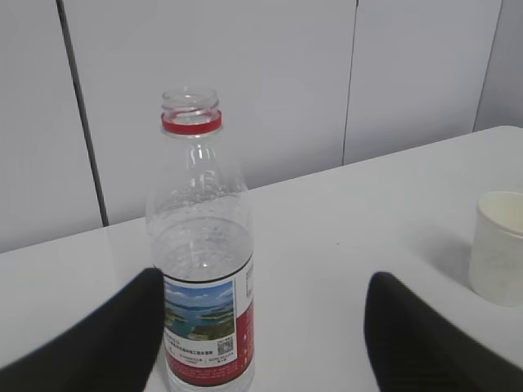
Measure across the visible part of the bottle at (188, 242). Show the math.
True size: about 6.0 cm
Edges: (150, 247), (251, 235)
Apparent size = sqrt((251 - 150)^2 + (247 - 235)^2) = 102 px
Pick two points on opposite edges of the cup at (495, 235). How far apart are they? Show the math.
True size: about 10.7 cm
Edges: (495, 191), (495, 304)
Apparent size = 304 - 191 = 113 px
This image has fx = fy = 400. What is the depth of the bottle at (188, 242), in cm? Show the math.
Depth = focal length * true size / apparent size = 400 * 6.0 / 102 = 23.5 cm
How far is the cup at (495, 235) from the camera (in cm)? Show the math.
Depth = focal length * true size / apparent size = 400 * 10.7 / 113 = 37.9 cm
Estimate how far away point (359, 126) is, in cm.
67.6
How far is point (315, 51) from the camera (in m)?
0.568
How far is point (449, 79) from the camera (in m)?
0.748
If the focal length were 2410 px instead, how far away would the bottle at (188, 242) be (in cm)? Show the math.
Depth = focal length * true size / apparent size = 2410 * 6.0 / 102 = 141.8 cm
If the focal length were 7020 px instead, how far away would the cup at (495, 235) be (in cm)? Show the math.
Depth = focal length * true size / apparent size = 7020 * 10.7 / 113 = 664.7 cm
